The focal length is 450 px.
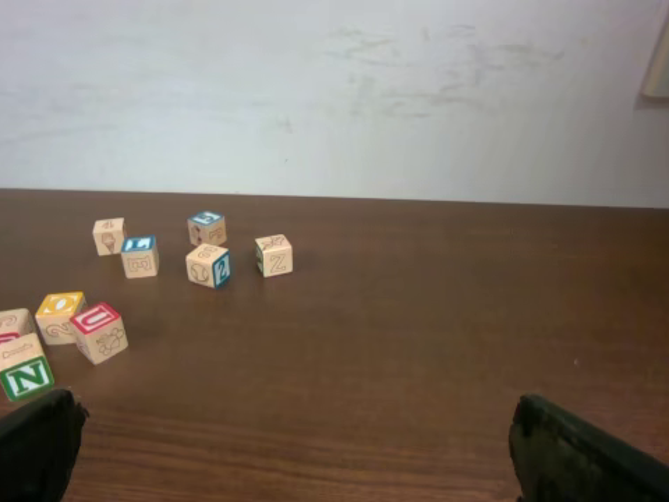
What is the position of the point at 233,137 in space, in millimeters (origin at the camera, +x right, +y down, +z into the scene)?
(-134, -151, 590)

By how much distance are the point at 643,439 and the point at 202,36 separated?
563mm

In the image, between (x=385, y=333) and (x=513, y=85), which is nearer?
(x=385, y=333)

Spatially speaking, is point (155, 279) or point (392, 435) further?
point (155, 279)

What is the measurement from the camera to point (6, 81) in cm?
55.5

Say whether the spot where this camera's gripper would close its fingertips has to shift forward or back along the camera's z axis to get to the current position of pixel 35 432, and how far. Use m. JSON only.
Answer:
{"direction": "back", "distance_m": 0.020}

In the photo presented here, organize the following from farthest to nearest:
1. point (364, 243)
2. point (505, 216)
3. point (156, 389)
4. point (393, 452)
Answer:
point (505, 216), point (364, 243), point (156, 389), point (393, 452)

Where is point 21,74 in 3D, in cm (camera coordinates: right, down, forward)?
(-40.9, -23.1, 55.1)

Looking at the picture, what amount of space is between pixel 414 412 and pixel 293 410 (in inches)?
3.22

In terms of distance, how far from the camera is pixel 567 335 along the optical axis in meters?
0.391

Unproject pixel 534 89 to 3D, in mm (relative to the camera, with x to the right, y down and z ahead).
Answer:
(235, -190, 554)

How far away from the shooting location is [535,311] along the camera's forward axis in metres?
0.418

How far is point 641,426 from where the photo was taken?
311mm

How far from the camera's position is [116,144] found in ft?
1.955

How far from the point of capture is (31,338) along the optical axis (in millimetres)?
310

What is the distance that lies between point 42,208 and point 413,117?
502mm

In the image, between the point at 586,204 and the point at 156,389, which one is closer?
the point at 156,389

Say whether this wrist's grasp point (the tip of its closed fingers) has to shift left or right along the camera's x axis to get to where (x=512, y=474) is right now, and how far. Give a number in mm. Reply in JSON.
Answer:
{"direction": "right", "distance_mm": 112}

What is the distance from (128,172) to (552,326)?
552mm

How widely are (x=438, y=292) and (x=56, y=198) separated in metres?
0.527

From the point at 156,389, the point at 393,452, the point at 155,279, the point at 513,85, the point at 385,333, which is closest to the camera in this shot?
the point at 393,452

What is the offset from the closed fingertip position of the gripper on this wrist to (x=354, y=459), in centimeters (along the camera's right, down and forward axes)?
(2.1, 9.2, 18.1)

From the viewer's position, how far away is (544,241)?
0.535 metres

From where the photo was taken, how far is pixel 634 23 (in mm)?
515

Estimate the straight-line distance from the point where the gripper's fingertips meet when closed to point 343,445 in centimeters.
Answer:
20.9

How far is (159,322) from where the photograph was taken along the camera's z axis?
1.244 ft

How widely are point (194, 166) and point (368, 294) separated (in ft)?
1.082
